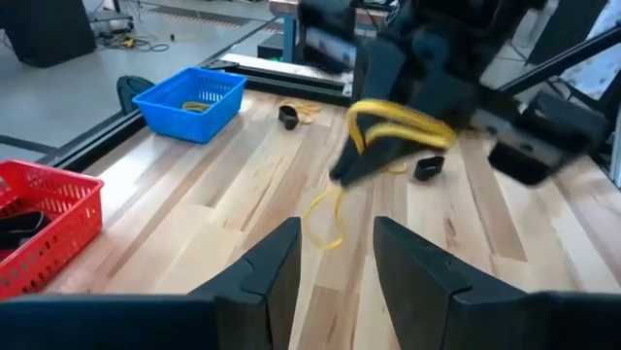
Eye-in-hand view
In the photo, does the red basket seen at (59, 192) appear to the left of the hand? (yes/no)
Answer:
yes
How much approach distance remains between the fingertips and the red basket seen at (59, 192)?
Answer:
19.2 cm
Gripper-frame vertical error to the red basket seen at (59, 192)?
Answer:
down 6.6 cm
